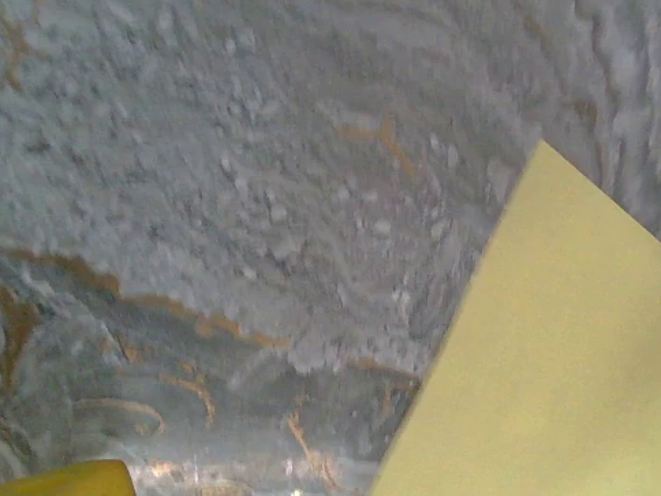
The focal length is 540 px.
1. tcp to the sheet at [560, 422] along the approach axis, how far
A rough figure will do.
Roughly 3 inches
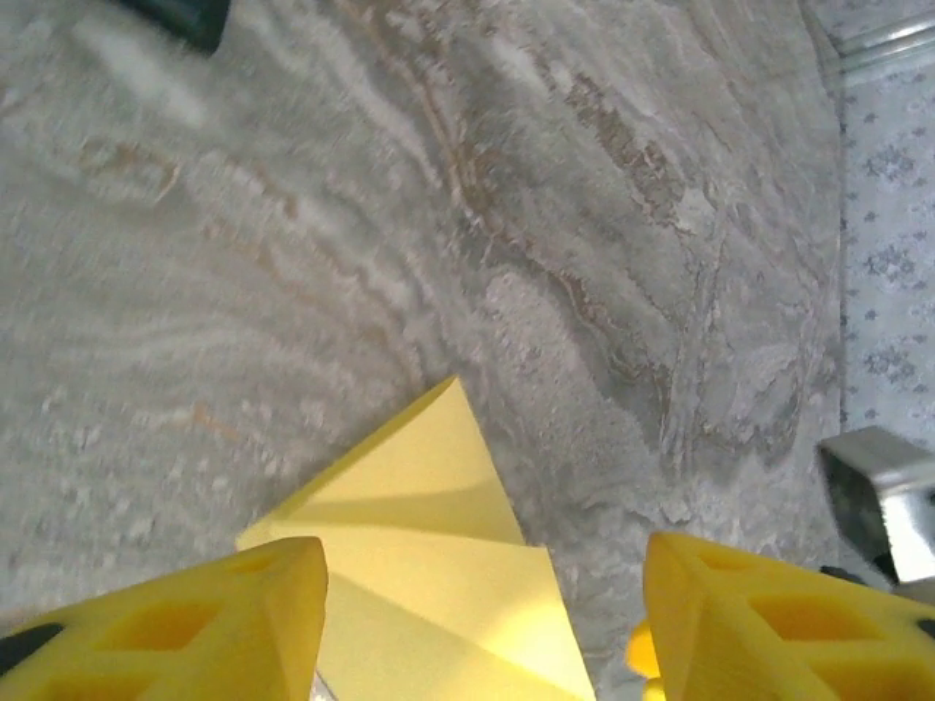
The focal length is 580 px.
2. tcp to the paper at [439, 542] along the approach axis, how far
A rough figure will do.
Roughly 4 inches
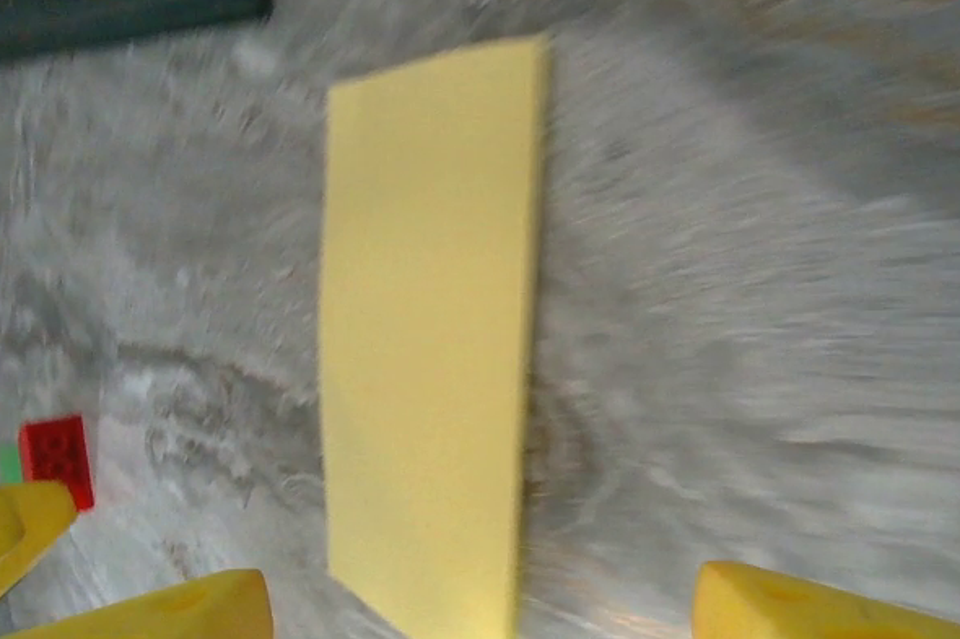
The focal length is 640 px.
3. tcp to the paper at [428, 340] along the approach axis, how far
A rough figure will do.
Roughly 5 inches
